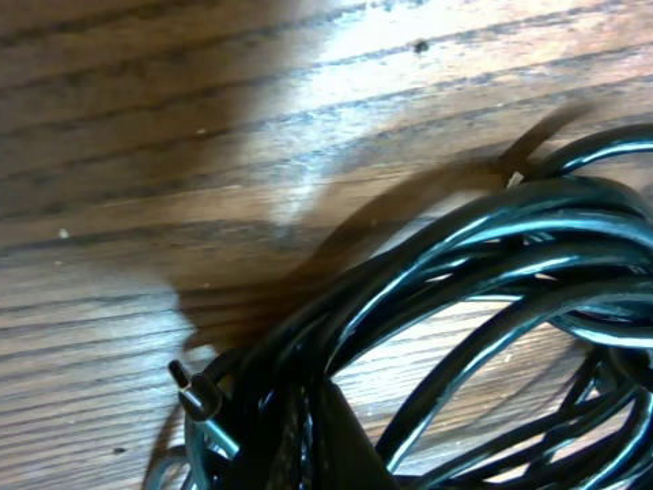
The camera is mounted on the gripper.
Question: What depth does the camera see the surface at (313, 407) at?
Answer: 0.080 m.

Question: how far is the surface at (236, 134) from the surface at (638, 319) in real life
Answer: 0.085 m.

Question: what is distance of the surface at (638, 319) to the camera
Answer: 0.088 m.

